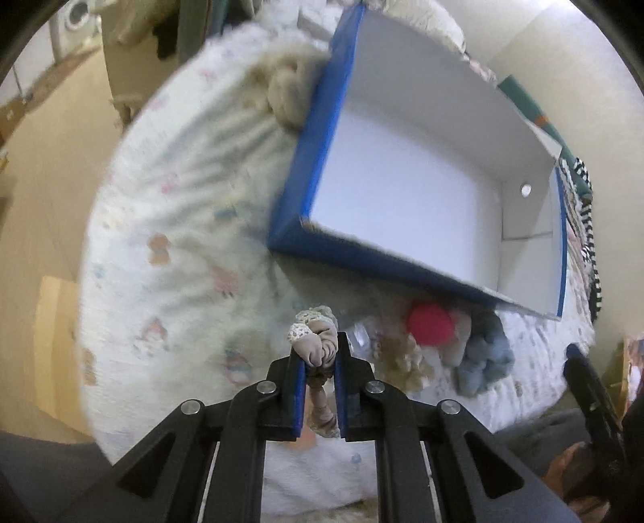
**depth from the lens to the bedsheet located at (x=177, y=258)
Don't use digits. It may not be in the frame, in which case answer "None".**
one hundred eighty millimetres

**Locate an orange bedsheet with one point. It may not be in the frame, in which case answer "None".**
None

